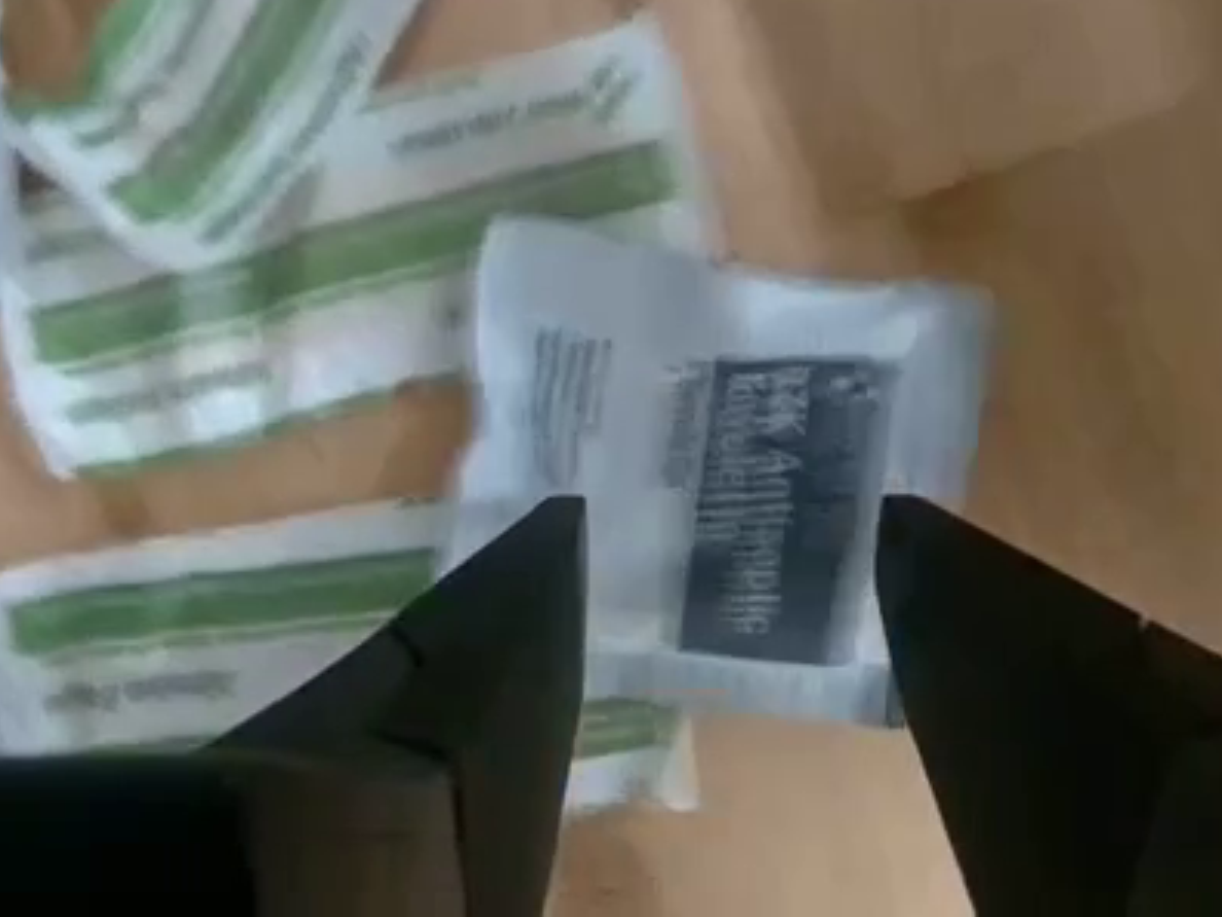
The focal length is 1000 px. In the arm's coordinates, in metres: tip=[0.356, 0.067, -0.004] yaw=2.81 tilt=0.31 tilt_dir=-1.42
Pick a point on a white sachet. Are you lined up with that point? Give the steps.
White sachet: at (723, 486)
Where the gripper would land: (750, 518)
Offset right in the picture ≈ -0.004 m
Offset up in the picture ≈ 0.004 m
Picture right, in the arm's axes = (cos(yaw), sin(yaw)) = (cos(2.81), sin(2.81)) = (-0.946, 0.326)
Picture up, in the arm's axes = (-sin(yaw), cos(yaw)) = (-0.326, -0.946)
Move = offset right × picture right + offset up × picture up = -0.004 × (-0.946, 0.326) + 0.004 × (-0.326, -0.946) = (0.002, -0.005) m
Target = tip + move = (0.356, 0.067) + (0.002, -0.005) = (0.358, 0.062) m
Distance to move = √(0.002² + (-0.005)²) = 0.005 m
Lined up (within 0.02 m)? 0.005 < 0.02, so yes
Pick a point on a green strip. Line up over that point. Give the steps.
Green strip: at (340, 239)
Where the gripper would land: (750, 518)
Offset right in the picture ≈ -0.047 m
Offset up in the picture ≈ 0.031 m
Picture right, in the arm's axes = (cos(yaw), sin(yaw)) = (cos(2.81), sin(2.81)) = (-0.946, 0.326)
Picture up, in the arm's axes = (-sin(yaw), cos(yaw)) = (-0.326, -0.946)
Move = offset right × picture right + offset up × picture up = -0.047 × (-0.946, 0.326) + 0.031 × (-0.326, -0.946) = (0.034, -0.045) m
Target = tip + move = (0.356, 0.067) + (0.034, -0.045) = (0.390, 0.022) m
Distance to move = √(0.034² + (-0.045)²) = 0.056 m
Lined up before moving (within 0.02 m)? 0.056 ≥ 0.02, so no
